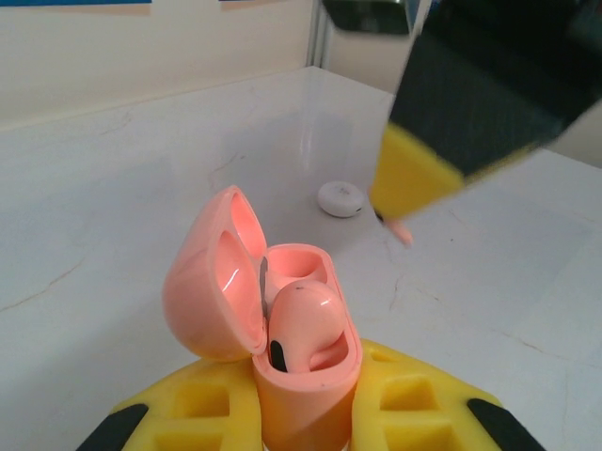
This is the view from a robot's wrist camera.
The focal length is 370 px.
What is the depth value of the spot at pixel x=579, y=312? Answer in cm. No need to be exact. Maybe 32 cm.
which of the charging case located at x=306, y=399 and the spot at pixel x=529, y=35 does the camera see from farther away The spot at pixel x=529, y=35 is the more distant one.
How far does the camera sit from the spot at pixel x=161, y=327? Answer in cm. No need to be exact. Looks like 26 cm.
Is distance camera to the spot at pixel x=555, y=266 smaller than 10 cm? No.
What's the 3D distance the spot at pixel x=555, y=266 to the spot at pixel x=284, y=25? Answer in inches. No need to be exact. Just about 27 in.
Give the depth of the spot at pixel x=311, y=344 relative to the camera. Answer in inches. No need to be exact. It's 3 in away.
